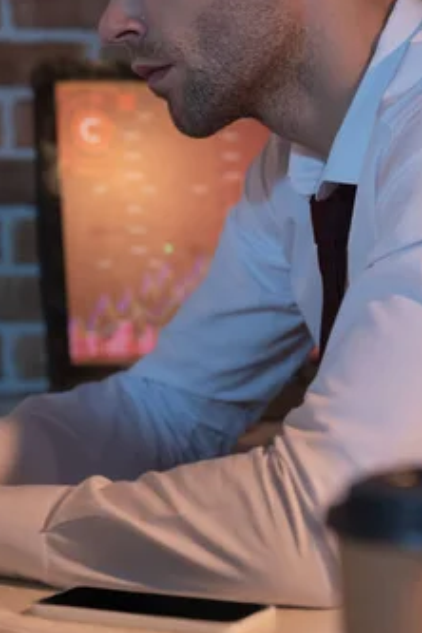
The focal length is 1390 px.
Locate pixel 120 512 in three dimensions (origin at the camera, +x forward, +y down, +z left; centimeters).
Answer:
(108, 15, 7)

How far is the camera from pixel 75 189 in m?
1.94

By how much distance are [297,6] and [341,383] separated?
0.59 m

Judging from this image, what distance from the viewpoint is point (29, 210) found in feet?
6.70

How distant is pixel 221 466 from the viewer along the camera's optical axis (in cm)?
108

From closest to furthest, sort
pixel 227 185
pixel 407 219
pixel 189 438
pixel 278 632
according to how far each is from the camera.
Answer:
pixel 278 632, pixel 407 219, pixel 189 438, pixel 227 185

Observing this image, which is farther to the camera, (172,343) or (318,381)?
(172,343)

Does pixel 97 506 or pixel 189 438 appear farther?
pixel 189 438

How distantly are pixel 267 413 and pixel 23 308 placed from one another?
15.6 inches

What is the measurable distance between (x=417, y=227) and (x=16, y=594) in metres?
0.43

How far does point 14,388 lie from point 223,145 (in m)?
0.48

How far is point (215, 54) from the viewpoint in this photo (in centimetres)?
153

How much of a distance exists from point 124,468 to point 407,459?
0.59 meters

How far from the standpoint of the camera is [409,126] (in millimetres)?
1270

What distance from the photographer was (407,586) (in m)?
0.47

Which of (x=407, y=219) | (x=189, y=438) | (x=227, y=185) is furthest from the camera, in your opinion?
(x=227, y=185)

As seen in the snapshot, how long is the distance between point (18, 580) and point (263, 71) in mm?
669

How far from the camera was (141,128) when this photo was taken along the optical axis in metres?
1.96

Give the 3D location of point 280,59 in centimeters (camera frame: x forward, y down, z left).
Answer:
(154, -28, -8)

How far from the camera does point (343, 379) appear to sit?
1072mm

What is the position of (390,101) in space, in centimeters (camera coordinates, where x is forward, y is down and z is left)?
(136, -21, -17)

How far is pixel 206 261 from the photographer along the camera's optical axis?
1972 mm

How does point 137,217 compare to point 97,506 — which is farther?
point 137,217
